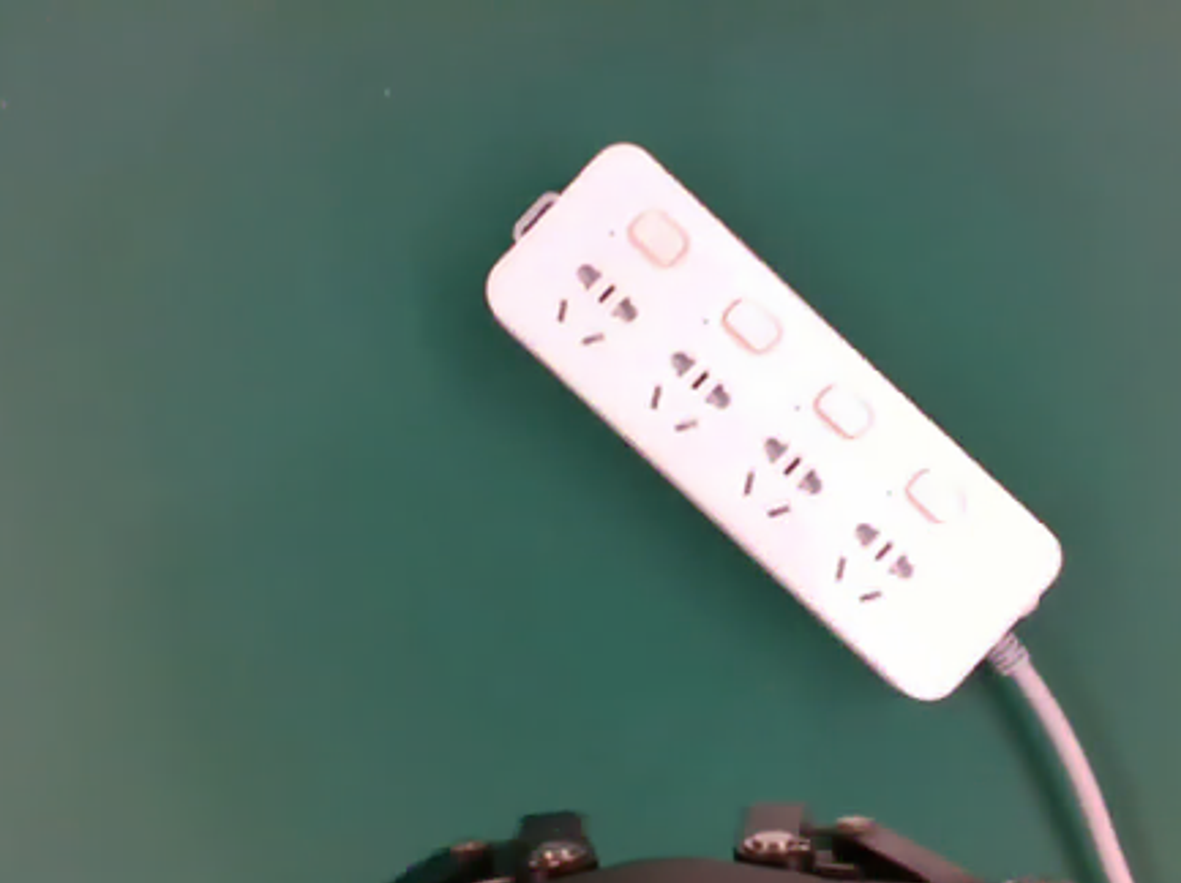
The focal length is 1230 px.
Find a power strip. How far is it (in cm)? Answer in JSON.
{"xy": [634, 295], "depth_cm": 40.7}
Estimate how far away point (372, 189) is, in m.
0.43
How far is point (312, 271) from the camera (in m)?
0.43
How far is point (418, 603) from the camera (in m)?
0.43
